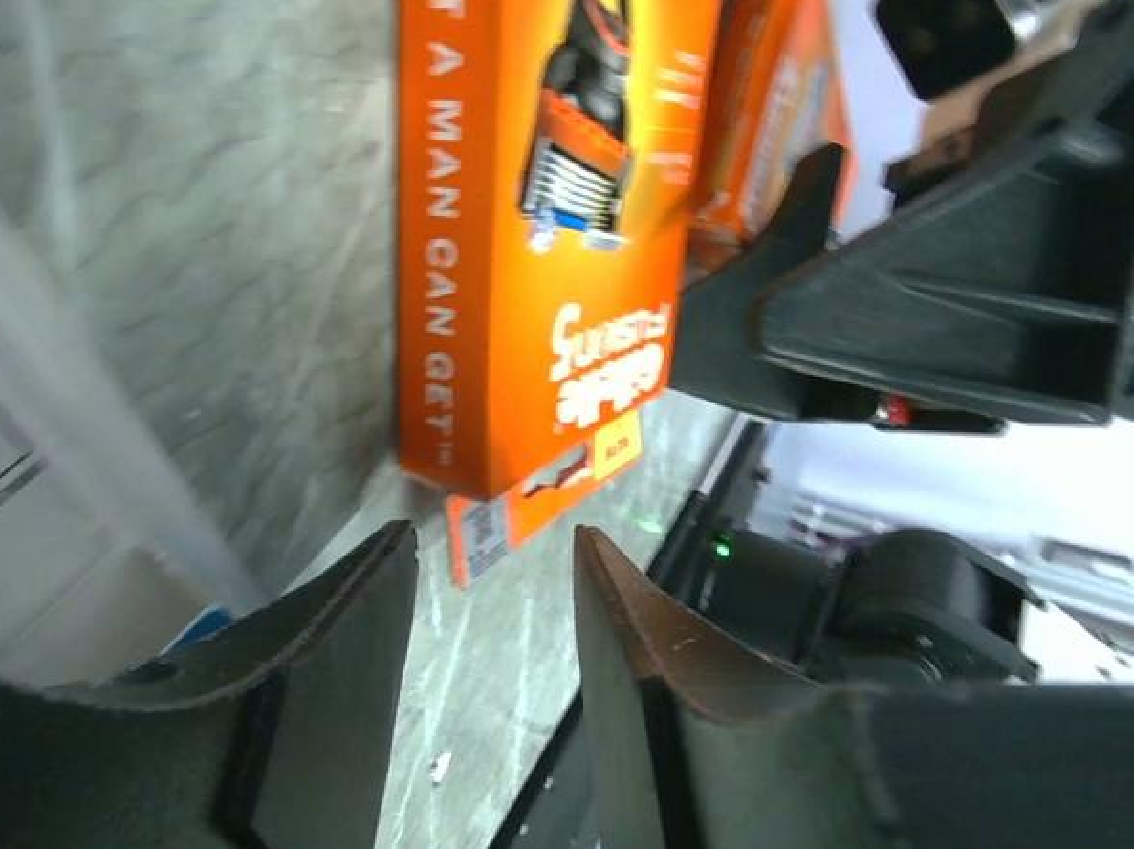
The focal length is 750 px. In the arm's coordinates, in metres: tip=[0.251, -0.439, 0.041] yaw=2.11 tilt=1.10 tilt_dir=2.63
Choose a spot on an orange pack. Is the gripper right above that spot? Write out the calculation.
Orange pack: at (549, 102)
Spot straight below the gripper: (374, 501)
Gap right in the image: about 0.027 m
Gap up in the image: about 0.080 m
Image right, in the arm's axes = (cos(yaw), sin(yaw)) = (cos(2.11), sin(2.11)) = (-0.513, 0.858)
Image up, in the arm's axes = (-sin(yaw), cos(yaw)) = (-0.858, -0.513)
Move = gap right * image right + gap up * image up = 0.027 * (-0.513, 0.858) + 0.080 * (-0.858, -0.513) = (-0.082, -0.018) m
Goal = tip + move = (0.251, -0.439) + (-0.082, -0.018) = (0.169, -0.457) m
Distance to move = sqrt((-0.082)^2 + (-0.018)^2) = 0.084 m
Lined up (within 0.02 m)? 0.084 >= 0.02, so no
